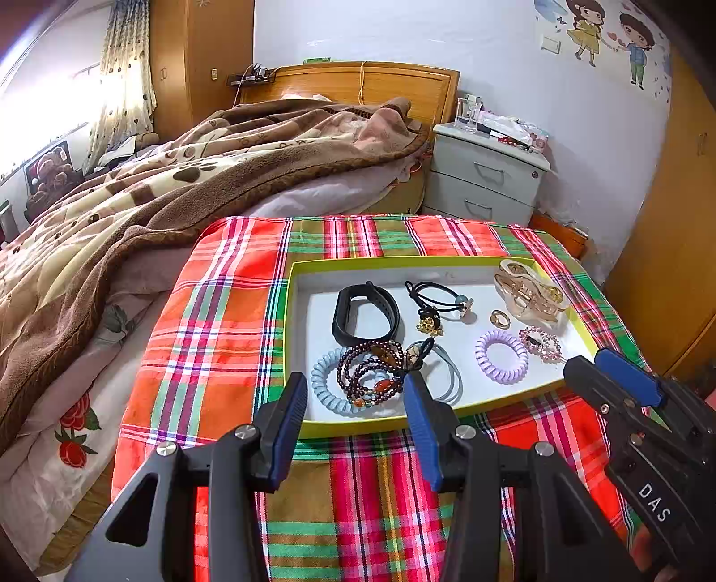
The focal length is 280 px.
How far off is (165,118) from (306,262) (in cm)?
225.2

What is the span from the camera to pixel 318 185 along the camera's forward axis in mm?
525

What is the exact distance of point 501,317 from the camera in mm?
249

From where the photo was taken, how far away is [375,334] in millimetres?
229

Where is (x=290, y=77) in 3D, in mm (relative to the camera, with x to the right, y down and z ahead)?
(-386, -1396, 1199)

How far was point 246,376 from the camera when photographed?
0.195 m

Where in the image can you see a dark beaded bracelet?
(371, 371)

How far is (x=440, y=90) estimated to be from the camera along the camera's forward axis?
0.896m

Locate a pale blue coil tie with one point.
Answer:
[333, 381]

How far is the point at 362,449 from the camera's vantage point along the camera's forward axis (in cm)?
16.2

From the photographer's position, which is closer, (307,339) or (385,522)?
(385,522)

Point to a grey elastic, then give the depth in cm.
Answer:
(452, 376), 20.2 cm

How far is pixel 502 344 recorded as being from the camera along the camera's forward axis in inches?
8.91

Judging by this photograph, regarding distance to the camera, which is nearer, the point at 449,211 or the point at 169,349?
the point at 169,349

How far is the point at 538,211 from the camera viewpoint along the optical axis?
0.924 meters

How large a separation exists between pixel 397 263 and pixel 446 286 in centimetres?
6.1

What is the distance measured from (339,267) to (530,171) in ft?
2.614

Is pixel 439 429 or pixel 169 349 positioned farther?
pixel 169 349

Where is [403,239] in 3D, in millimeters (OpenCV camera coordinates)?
(61, -83, 327)

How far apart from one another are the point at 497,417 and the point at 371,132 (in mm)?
853
